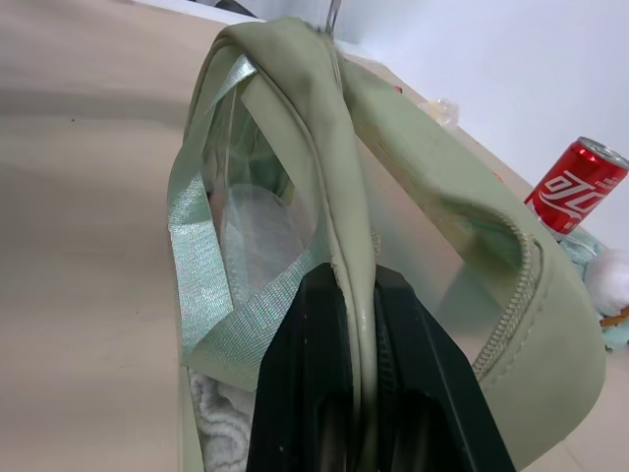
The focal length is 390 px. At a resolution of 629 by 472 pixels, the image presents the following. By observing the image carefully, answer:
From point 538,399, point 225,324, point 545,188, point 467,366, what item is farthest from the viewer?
point 545,188

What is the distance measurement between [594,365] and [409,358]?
0.177 feet

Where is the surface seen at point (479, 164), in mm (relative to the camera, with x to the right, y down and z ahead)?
(51, -22, 117)

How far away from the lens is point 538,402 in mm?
83

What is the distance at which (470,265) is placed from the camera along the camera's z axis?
10.0 cm

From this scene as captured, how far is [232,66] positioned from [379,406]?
0.527ft

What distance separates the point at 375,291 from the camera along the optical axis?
75mm

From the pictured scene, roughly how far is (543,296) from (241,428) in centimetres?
13.9

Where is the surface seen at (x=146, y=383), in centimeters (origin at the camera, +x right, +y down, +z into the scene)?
(-8.6, 7.8, 20.2)

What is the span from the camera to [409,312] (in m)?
0.069

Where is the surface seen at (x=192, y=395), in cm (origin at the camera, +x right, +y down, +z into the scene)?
(-5.9, 8.0, 19.2)

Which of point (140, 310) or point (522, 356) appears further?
point (140, 310)

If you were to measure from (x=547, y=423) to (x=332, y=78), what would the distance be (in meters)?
0.116

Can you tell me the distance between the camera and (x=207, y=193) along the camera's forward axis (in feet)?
0.758

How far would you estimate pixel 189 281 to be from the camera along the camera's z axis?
200 mm

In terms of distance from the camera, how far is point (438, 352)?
0.208ft

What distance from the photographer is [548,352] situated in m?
0.080

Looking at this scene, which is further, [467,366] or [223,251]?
[223,251]

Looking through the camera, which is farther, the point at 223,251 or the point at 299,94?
the point at 223,251

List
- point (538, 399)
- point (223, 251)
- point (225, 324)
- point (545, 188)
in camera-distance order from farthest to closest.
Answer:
point (545, 188) > point (223, 251) > point (225, 324) > point (538, 399)

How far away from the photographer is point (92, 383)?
0.193m

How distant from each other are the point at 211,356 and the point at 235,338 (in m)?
0.014

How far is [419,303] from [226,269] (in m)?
0.140
